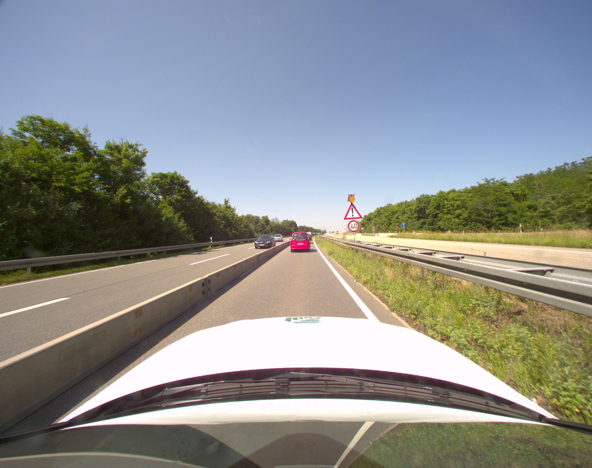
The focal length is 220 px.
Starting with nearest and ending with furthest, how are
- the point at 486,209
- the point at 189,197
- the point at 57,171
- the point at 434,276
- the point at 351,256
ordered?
the point at 434,276 → the point at 351,256 → the point at 57,171 → the point at 189,197 → the point at 486,209

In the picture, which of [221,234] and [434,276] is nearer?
[434,276]

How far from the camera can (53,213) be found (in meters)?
10.6

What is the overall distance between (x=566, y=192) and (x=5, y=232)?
6649cm

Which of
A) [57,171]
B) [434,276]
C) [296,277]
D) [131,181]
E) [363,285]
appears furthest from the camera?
[131,181]

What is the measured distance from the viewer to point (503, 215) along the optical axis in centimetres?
4078

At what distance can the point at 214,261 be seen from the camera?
13.1 meters

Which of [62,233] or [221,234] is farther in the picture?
[221,234]

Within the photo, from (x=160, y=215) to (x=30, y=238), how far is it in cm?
902

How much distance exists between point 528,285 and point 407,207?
6883cm

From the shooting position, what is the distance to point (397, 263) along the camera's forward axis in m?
6.63

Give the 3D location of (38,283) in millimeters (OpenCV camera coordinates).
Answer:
(-8805, 1695, 7448)

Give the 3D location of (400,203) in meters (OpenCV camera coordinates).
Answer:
(33.99, -9.89, 75.22)

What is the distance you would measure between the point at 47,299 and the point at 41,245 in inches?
318

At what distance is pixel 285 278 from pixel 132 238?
13043 mm

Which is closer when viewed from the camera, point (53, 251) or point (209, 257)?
point (53, 251)

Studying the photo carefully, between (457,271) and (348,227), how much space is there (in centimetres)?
942

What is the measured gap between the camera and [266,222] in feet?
254

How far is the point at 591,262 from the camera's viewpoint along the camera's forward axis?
21.8 ft

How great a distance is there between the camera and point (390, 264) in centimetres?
720

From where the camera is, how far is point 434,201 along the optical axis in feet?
162

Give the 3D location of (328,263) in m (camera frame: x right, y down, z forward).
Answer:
(1.39, 1.53, 11.04)

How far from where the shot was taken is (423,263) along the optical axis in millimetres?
4923
